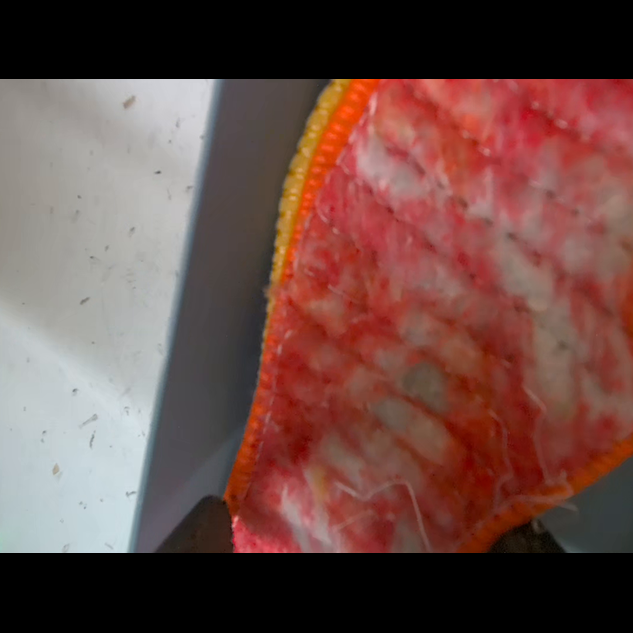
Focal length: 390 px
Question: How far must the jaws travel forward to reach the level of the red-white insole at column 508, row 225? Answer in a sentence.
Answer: The approach depth from the fingertips to the red-white insole at column 508, row 225 is about 0.4 inches.

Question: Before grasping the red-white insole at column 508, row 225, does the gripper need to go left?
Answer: nope

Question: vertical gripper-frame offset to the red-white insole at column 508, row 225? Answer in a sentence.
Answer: In the wrist view, the vertical jog that puts the tool tip in line with the red-white insole at column 508, row 225 is 2.6 inches up.

